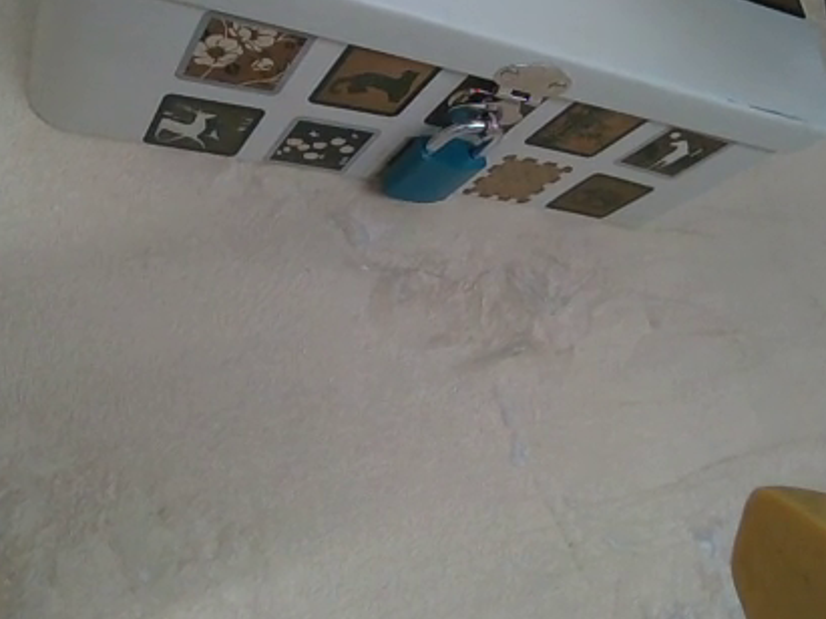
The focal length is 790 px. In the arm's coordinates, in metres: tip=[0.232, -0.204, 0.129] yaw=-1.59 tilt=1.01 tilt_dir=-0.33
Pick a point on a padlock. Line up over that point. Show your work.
Padlock: at (425, 167)
Where the gripper would land: (124, 587)
Gap right in the picture ≈ 0.070 m
Gap up in the picture ≈ 0.120 m
Picture right, in the arm's axes = (cos(yaw), sin(yaw)) = (cos(-1.59), sin(-1.59)) = (-0.019, -1.000)
Picture up, in the arm's axes = (-sin(yaw), cos(yaw)) = (1.000, -0.019)
Move = gap right × picture right + gap up × picture up = 0.070 × (-0.019, -1.000) + 0.120 × (1.000, -0.019) = (0.119, -0.072) m
Goal = tip + move = (0.232, -0.204) + (0.119, -0.072) = (0.351, -0.276) m
Distance to move = √(0.119² + (-0.072)²) = 0.139 m
Lined up to begin with (within 0.02 m)? 0.139 ≥ 0.02, so no
